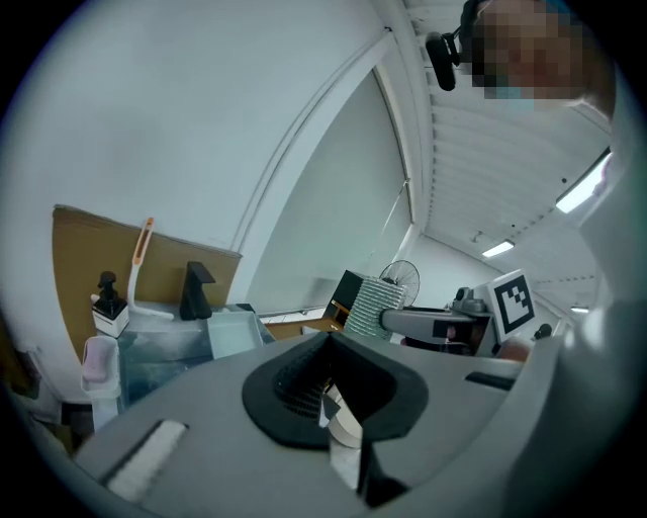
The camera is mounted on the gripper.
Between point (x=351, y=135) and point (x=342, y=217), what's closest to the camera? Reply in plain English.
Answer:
The closer one is point (x=351, y=135).
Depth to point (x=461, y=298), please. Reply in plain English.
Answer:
Roughly 168 mm from the viewpoint.
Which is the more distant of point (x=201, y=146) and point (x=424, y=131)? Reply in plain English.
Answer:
Point (x=424, y=131) sits farther back.
